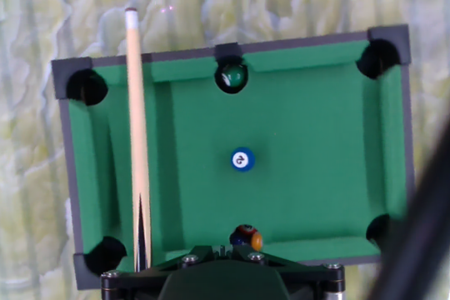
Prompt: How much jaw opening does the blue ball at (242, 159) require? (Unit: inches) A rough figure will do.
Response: 1 inch

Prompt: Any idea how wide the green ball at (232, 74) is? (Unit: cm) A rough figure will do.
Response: 2 centimeters

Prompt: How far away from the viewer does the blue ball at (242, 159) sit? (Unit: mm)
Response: 364 millimeters

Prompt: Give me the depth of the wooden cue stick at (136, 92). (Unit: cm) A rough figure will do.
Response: 34 centimeters

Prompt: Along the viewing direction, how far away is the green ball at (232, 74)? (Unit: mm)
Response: 368 millimeters

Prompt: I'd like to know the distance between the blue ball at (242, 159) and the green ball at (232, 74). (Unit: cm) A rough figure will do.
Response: 8 centimeters

